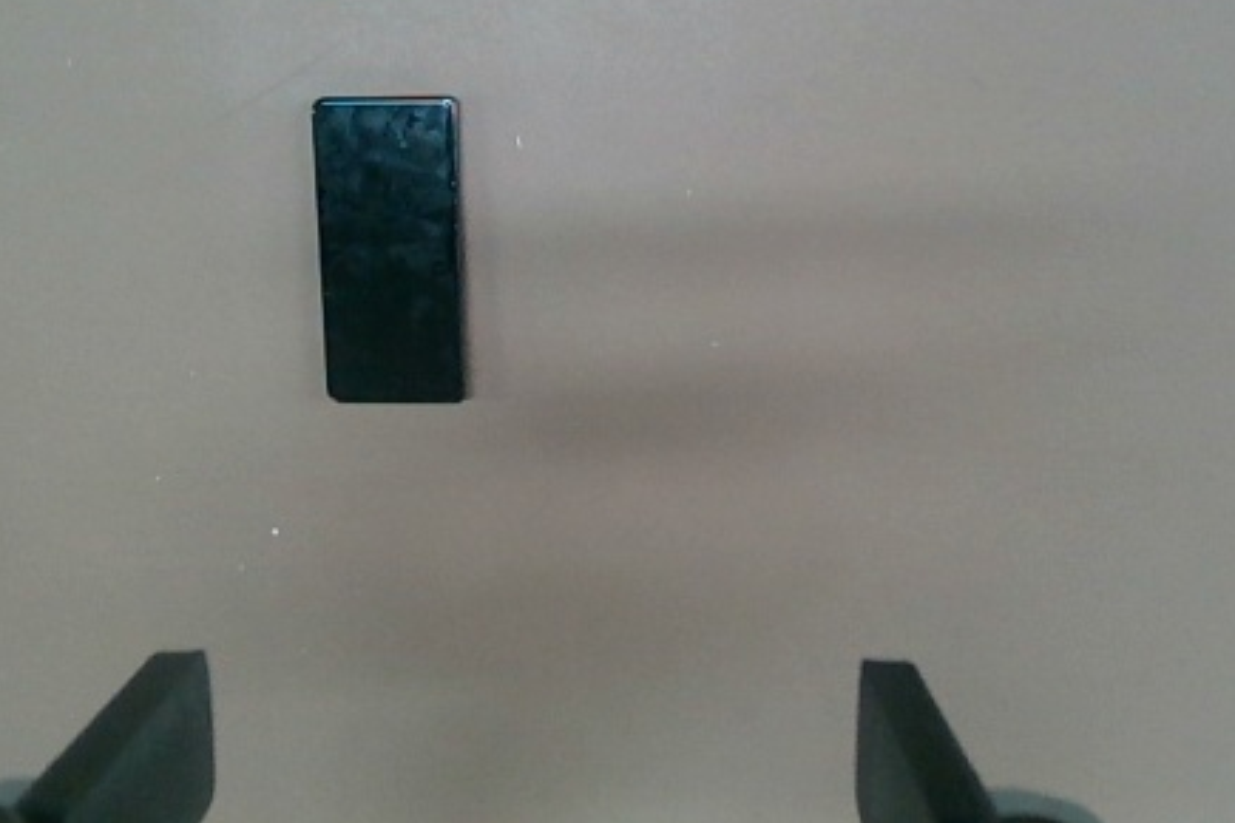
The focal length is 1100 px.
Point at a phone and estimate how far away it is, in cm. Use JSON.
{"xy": [387, 151], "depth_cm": 55.0}
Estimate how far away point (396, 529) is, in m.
0.595
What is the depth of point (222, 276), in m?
0.568
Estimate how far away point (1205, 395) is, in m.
0.580
